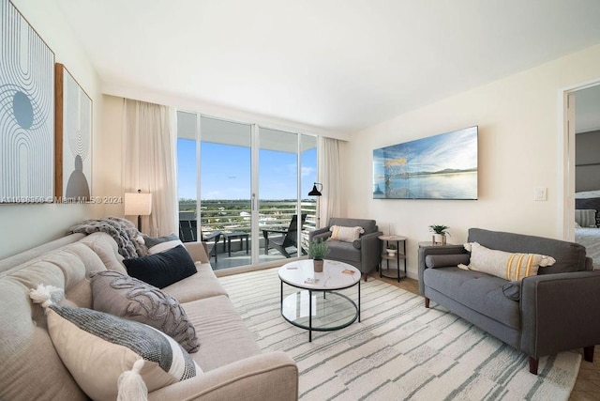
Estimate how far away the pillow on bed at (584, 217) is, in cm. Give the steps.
Edges: (574, 218), (596, 218)
True span ~ 31.0 cm
Apparent span = 596 - 574 = 22 px
Focal length ~ 220 px
Distance = focal length * true span / apparent span = 220 * 31.0 / 22 = 310.0 cm
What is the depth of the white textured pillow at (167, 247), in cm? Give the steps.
Edges: (148, 252), (181, 241)
True span ~ 32.0 cm
Apparent span = sqrt((181 - 148)**2 + (252 - 241)**2) = 35 px
Distance = focal length * true span / apparent span = 220 * 32.0 / 35 = 201.1 cm
